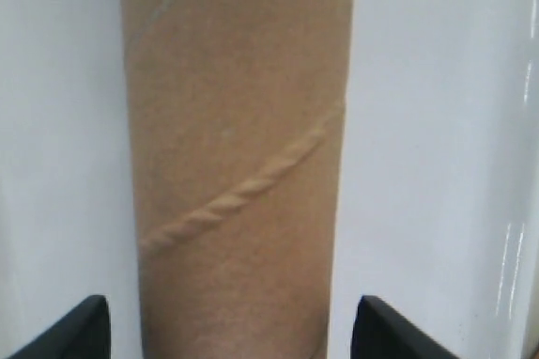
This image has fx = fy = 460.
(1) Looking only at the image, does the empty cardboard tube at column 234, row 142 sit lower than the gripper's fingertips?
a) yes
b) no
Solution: b
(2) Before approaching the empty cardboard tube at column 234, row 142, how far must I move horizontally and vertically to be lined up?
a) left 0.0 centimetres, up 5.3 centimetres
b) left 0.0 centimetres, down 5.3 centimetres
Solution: a
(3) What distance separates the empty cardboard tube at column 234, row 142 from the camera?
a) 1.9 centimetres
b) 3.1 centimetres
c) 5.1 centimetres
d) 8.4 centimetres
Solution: d
